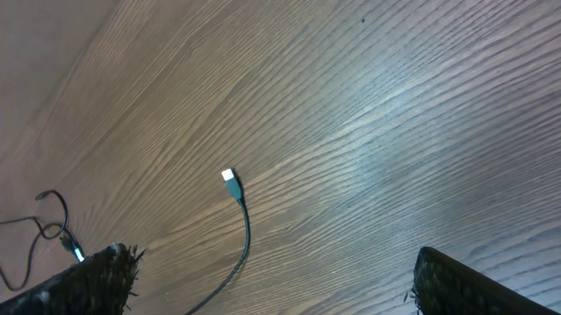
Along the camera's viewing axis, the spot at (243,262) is 384 mm out.
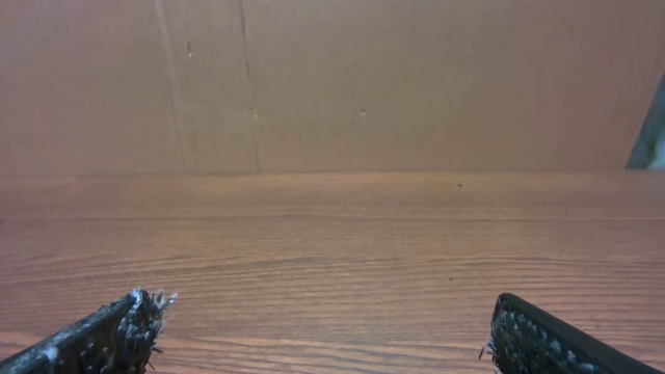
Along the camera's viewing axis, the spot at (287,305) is 340 mm out.
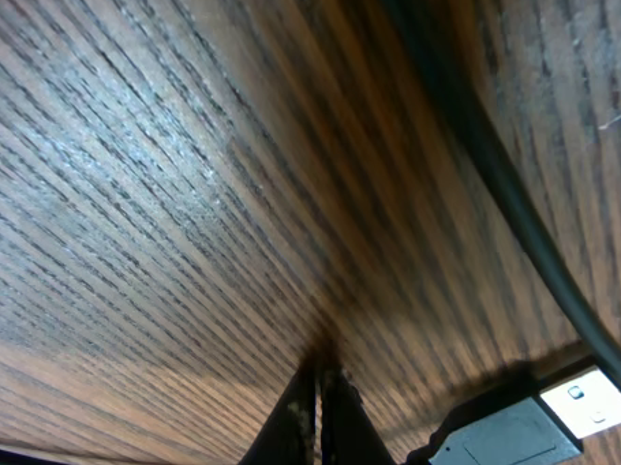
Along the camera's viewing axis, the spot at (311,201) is 62 mm out.
